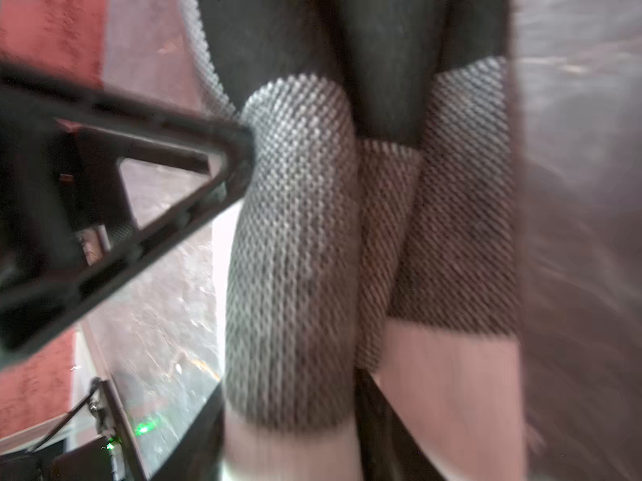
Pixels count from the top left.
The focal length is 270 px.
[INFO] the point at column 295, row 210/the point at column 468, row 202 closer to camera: the point at column 295, row 210
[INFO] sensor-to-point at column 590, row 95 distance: 0.083 m
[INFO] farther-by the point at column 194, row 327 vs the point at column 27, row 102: 0.162 m
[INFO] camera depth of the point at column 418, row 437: 0.101 m
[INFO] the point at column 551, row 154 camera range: 0.088 m
